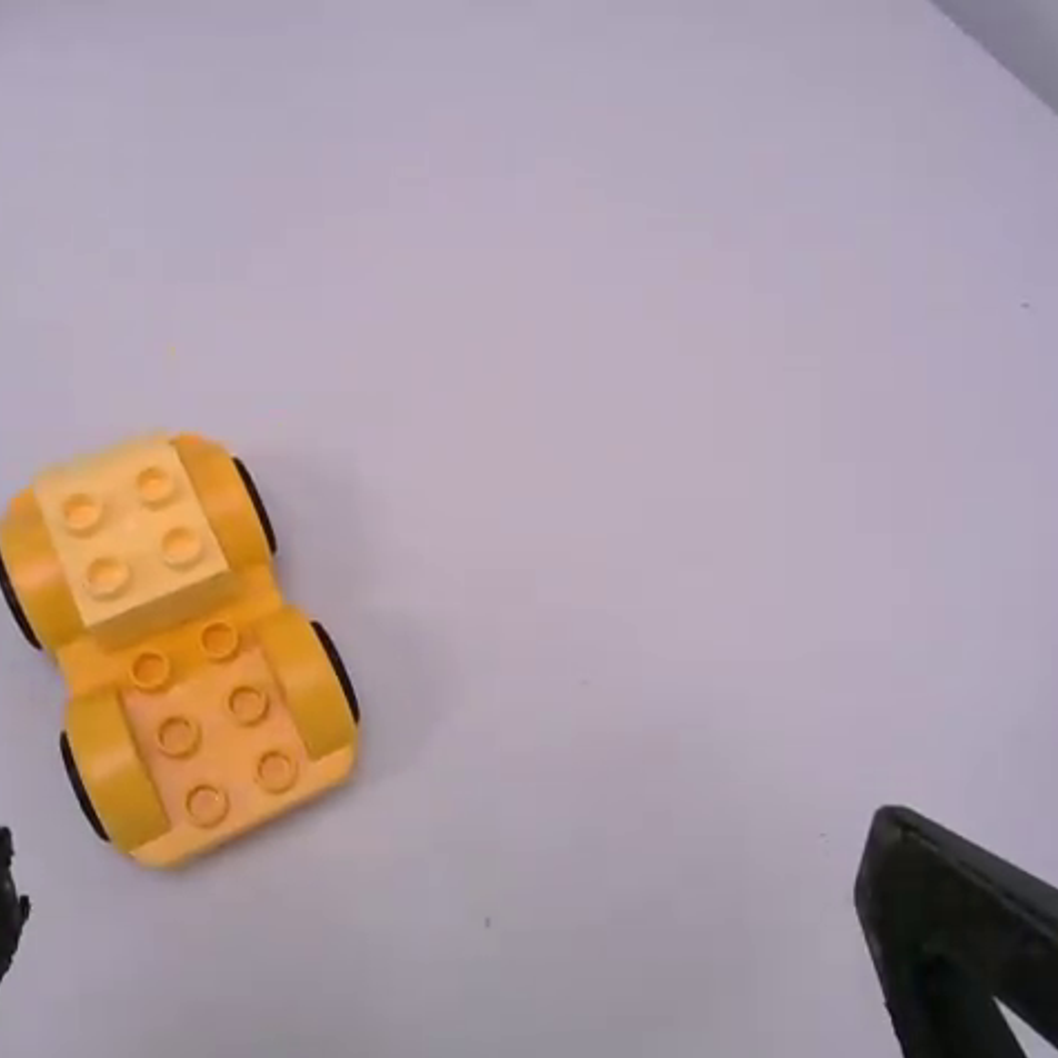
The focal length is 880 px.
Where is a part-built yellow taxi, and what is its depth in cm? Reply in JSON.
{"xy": [181, 672], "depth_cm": 19.2}
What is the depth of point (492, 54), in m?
0.321
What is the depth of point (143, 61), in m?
0.299
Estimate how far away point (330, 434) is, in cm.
24.5
